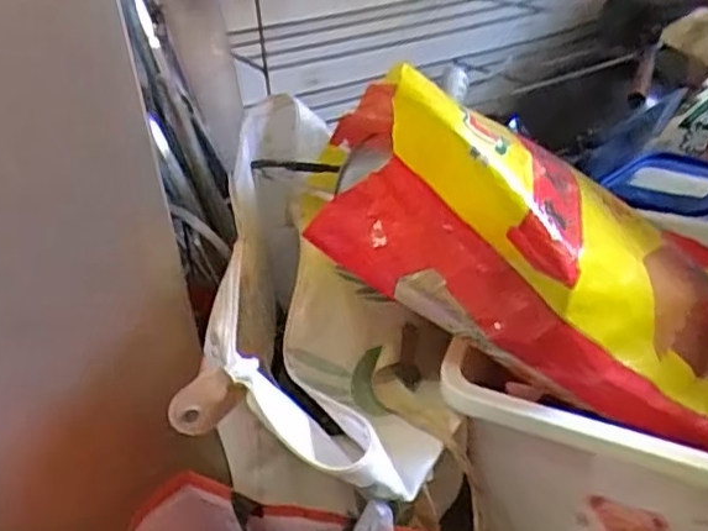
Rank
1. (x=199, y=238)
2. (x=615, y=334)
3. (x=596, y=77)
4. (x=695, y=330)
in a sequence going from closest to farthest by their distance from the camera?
(x=615, y=334), (x=695, y=330), (x=199, y=238), (x=596, y=77)

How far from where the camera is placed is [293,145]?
2.670ft

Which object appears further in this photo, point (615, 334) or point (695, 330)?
point (695, 330)

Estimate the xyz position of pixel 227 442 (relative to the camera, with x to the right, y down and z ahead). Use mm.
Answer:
(-106, 149, 630)

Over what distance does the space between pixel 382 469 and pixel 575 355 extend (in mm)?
179

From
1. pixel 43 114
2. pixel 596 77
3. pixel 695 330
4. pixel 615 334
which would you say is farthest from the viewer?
pixel 596 77

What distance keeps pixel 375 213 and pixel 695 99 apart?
1.20m

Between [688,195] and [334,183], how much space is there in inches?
28.55

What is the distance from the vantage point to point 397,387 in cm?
70.2

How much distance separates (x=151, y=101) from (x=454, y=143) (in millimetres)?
345

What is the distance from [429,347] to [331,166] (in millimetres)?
219

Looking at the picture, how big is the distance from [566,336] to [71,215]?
15.50 inches

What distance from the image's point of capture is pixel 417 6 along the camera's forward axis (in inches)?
64.40

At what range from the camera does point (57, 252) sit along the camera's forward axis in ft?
1.98

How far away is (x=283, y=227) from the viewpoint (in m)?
0.82

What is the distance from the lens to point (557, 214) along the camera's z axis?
0.57 metres

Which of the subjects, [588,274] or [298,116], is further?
[298,116]

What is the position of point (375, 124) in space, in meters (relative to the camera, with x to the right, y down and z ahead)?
(0.021, -0.137, 0.720)

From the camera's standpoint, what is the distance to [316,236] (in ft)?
1.99

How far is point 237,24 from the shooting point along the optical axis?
51.93 inches

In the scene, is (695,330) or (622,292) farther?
(695,330)

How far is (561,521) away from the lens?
2.453ft

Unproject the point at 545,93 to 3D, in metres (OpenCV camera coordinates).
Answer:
(0.420, -0.379, 1.612)
